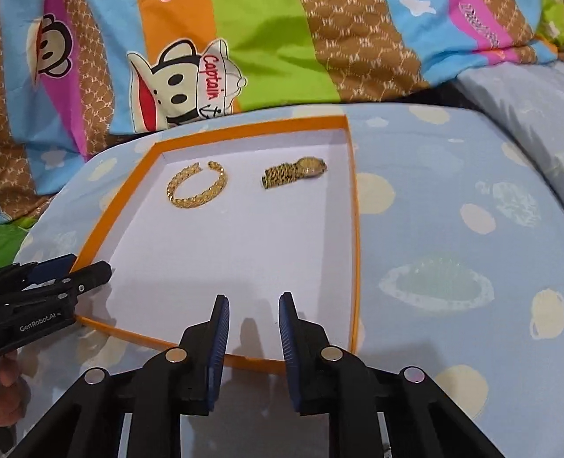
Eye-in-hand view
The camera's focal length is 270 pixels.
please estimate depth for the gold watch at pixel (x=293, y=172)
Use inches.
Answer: 8.6
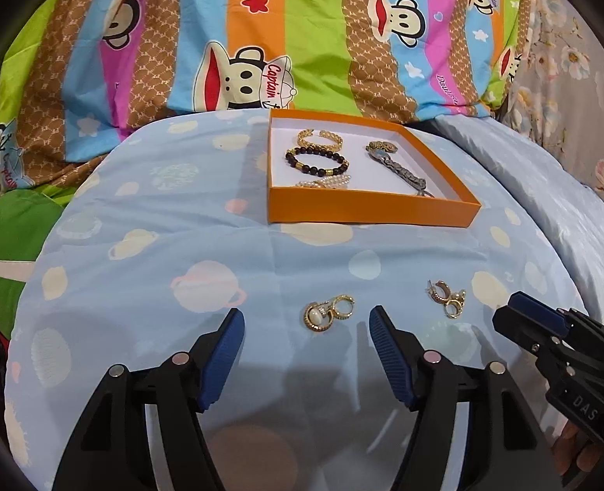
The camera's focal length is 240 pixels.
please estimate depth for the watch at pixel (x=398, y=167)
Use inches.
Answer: 10.1
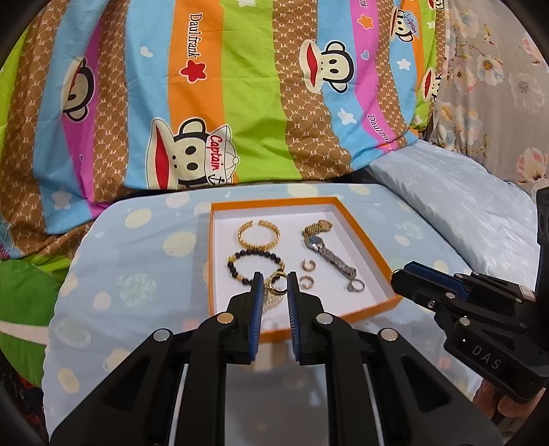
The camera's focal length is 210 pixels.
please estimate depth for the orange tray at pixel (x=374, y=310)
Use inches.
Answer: 7.6
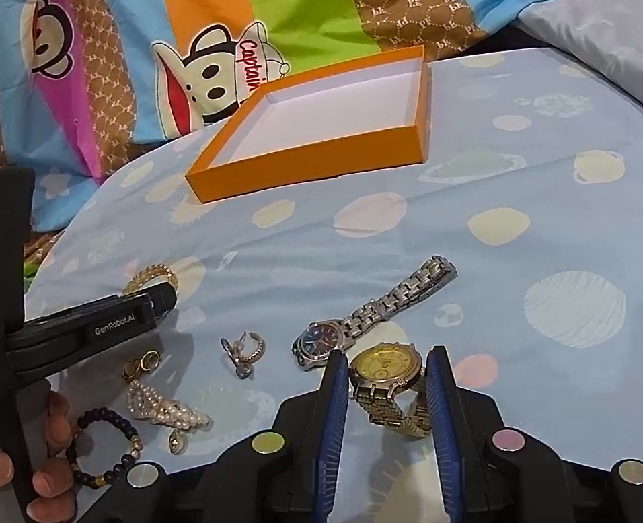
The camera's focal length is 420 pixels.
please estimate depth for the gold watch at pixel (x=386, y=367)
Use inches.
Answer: 4.9
